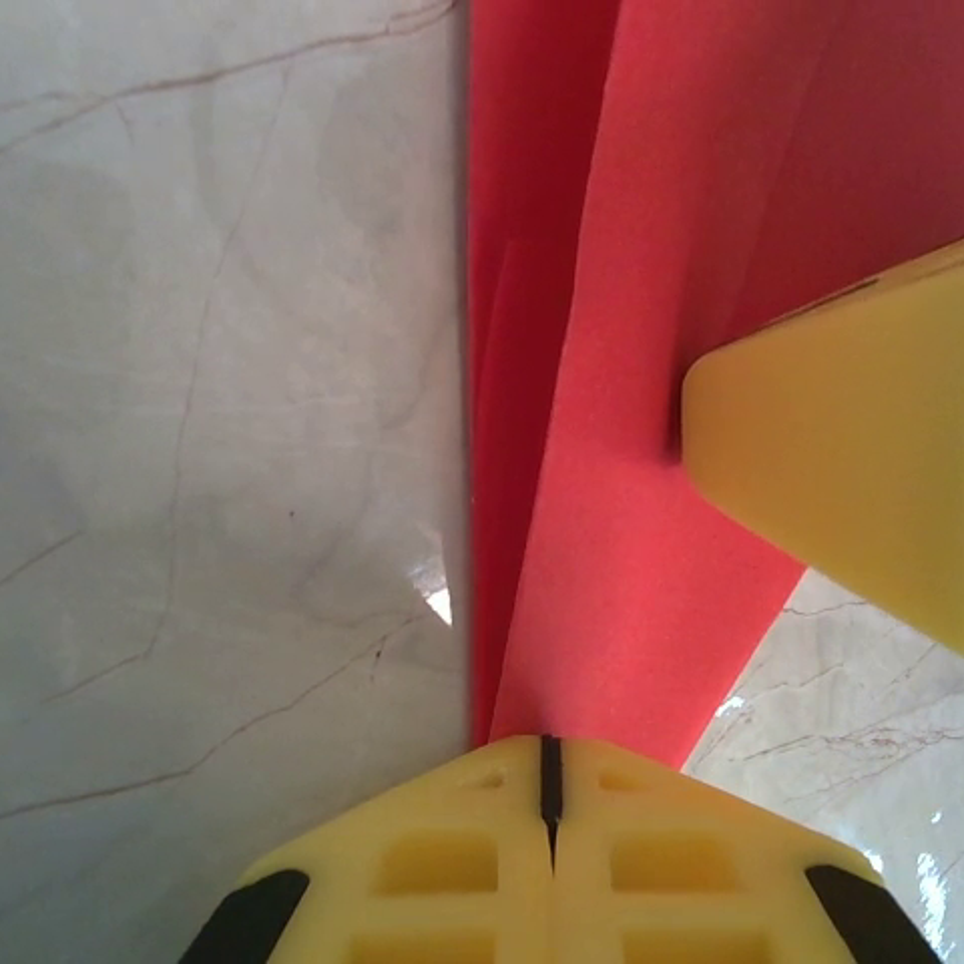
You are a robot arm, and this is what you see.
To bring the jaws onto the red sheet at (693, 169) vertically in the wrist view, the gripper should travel 65 mm up.
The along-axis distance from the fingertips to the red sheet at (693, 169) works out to 28 mm.
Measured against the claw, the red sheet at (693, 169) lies right.
